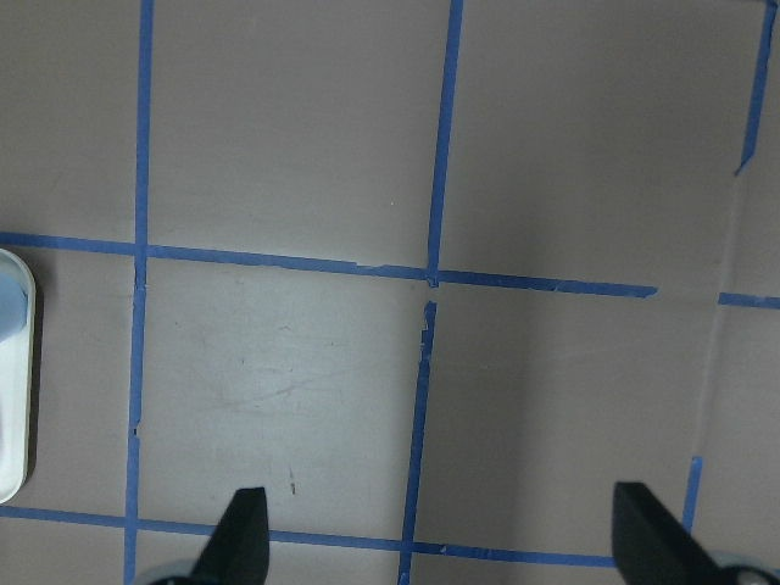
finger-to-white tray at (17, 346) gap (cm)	44
